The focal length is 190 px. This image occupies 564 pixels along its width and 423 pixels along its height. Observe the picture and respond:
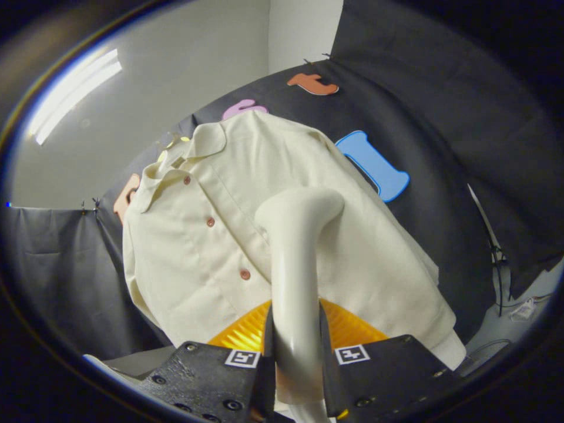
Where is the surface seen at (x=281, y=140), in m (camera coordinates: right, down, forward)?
(-0.002, -0.135, 0.301)

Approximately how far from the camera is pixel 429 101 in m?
0.521

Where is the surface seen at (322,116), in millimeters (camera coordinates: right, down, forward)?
(157, -450, 684)

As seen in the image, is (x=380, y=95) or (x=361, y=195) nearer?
(x=361, y=195)

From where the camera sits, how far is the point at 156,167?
0.346 m

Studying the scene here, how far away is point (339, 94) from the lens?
708 millimetres

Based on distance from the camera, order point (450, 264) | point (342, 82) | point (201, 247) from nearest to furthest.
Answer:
point (201, 247) < point (450, 264) < point (342, 82)

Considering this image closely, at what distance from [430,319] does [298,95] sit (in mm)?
990

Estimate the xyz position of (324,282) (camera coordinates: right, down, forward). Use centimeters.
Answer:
(4.9, 9.7, 20.9)

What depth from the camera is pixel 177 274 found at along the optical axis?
0.799 feet

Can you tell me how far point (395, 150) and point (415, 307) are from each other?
24.54 inches

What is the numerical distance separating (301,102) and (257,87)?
0.311 m

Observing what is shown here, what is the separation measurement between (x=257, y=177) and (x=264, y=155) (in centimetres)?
4.7

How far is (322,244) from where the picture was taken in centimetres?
22.6

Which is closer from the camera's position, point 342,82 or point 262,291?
point 262,291

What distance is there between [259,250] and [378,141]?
2.108 ft

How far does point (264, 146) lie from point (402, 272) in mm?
290

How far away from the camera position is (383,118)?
0.611m

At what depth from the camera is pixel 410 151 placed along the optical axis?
553 mm

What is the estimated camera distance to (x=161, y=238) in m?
0.270

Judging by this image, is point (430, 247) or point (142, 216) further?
point (430, 247)

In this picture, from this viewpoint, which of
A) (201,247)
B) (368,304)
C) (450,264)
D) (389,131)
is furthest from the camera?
(389,131)

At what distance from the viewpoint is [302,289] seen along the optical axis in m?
0.116
